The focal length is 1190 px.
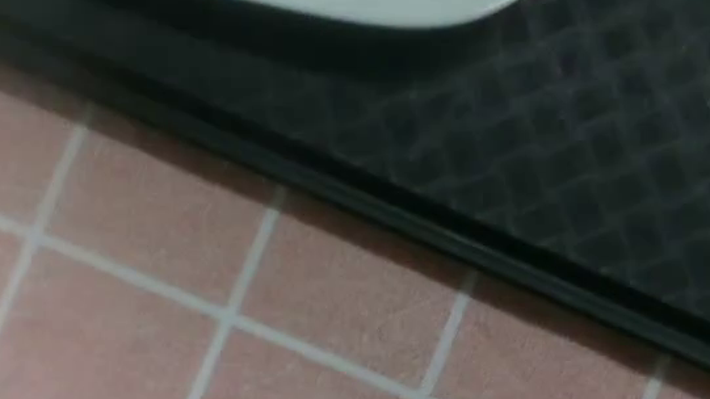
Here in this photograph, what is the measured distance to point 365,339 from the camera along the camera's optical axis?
274mm

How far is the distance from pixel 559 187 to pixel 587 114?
0.70 inches

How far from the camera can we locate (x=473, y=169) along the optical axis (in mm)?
274

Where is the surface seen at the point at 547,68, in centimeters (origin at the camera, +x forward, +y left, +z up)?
(27.5, -4.4, 3.0)

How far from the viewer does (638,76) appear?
10.86 inches

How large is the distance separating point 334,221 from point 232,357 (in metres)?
0.039

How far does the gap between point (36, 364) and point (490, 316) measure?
0.105 metres

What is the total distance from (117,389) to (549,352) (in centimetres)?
10.0

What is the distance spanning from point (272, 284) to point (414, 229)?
0.035 metres

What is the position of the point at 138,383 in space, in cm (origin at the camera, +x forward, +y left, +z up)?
(27.2, 5.0, -4.3)

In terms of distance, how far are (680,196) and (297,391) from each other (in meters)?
0.099

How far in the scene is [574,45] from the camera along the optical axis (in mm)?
276

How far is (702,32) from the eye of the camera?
27.7cm

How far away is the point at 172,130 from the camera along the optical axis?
269mm

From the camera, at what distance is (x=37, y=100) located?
273mm

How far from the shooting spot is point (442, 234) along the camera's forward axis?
0.270 metres

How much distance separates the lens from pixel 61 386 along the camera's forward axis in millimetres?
271

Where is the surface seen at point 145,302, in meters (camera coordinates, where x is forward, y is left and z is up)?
(0.273, 0.048, -0.024)
